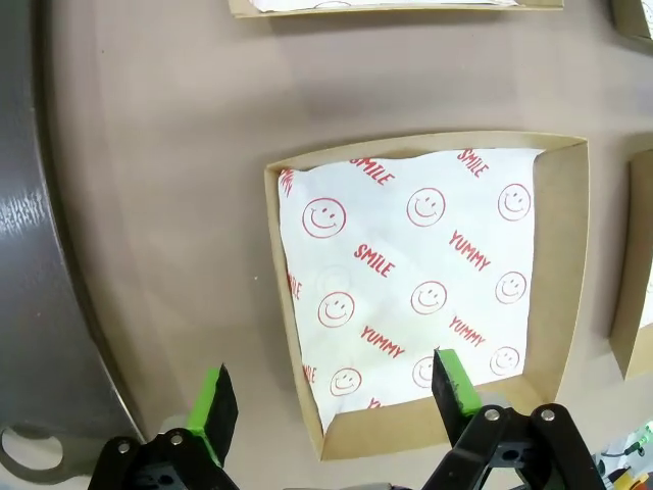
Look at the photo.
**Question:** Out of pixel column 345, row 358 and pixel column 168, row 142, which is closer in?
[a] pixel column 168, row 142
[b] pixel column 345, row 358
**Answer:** a

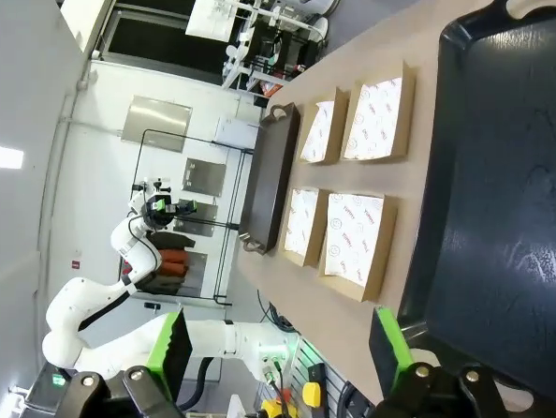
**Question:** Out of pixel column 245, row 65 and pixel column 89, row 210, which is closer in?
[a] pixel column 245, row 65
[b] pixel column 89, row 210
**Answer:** a

